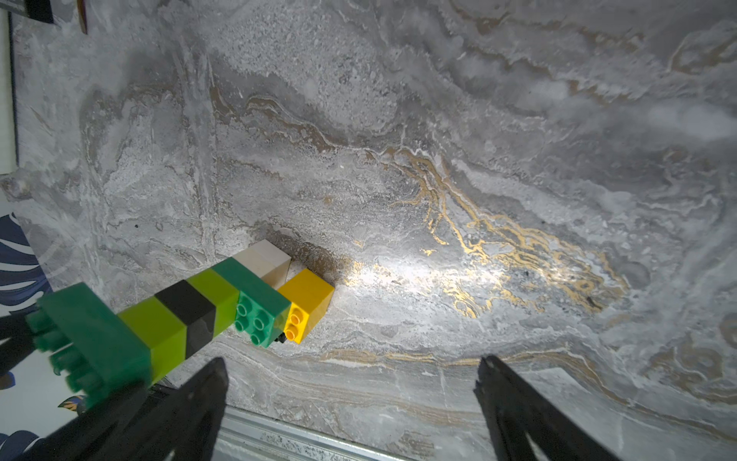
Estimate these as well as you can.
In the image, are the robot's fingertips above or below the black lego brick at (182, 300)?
The robot's fingertips appear below the black lego brick at (182, 300) in the image.
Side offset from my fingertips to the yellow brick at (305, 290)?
4.2 centimeters to the left to line up with the yellow brick at (305, 290).
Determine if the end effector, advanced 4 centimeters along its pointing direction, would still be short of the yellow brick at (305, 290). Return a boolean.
true
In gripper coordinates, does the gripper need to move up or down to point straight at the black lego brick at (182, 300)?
To aim directly at the black lego brick at (182, 300), the end effector must shift, in its own frame, down.
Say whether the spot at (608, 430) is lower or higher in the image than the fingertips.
The spot at (608, 430) is lower in the image.
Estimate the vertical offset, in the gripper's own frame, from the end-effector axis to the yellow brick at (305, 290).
In gripper coordinates, the vertical correction needed to align with the yellow brick at (305, 290) is 4.5 centimeters down.
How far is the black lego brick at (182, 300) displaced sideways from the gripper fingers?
I'd say 11.1 centimeters to the left.
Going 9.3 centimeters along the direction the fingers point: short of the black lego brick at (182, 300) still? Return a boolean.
false
